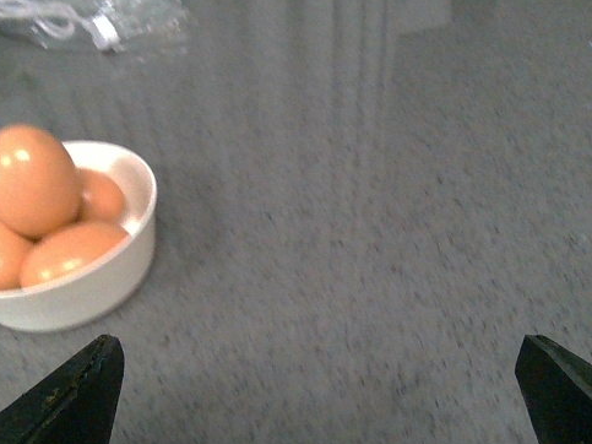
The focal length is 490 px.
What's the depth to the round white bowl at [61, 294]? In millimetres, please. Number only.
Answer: 209
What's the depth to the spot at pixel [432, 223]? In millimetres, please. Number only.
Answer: 293
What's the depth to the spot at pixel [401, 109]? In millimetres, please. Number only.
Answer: 396
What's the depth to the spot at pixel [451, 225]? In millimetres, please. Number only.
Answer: 292
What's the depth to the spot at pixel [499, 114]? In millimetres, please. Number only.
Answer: 385
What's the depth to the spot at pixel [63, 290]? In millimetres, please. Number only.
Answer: 207
